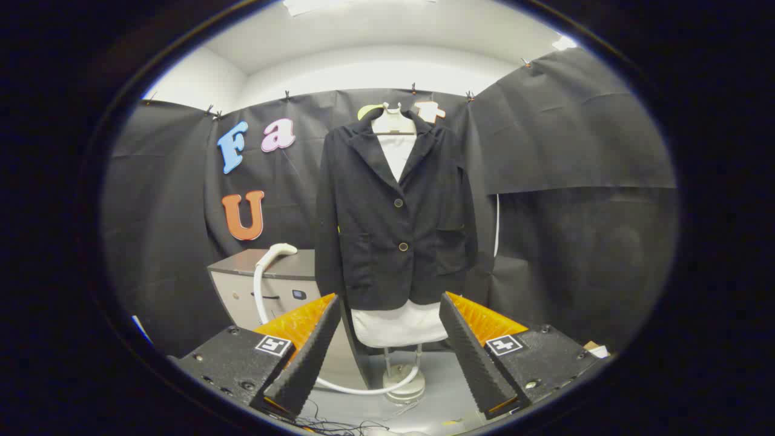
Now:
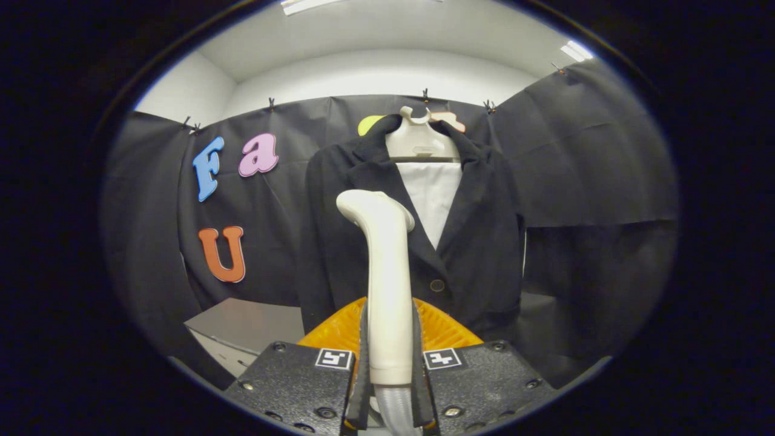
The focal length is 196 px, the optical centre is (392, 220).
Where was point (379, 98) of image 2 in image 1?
[375, 91]
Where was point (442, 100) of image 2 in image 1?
[428, 92]
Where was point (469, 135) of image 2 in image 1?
[447, 119]
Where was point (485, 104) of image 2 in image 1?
[467, 94]
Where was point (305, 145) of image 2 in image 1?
[316, 127]
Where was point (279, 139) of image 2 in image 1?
[295, 123]
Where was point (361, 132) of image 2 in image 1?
[359, 117]
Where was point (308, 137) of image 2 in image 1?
[319, 121]
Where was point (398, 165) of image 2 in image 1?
[378, 136]
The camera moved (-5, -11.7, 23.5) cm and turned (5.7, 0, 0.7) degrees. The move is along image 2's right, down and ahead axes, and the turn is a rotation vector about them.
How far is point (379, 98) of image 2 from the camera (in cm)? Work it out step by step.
Same point in image 1: (375, 91)
Lens distortion: too large to triangulate
Estimated depth ≈ 76.9 cm
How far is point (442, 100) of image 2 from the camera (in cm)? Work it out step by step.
Same point in image 1: (428, 92)
Lens distortion: too large to triangulate
Estimated depth ≈ 85.0 cm
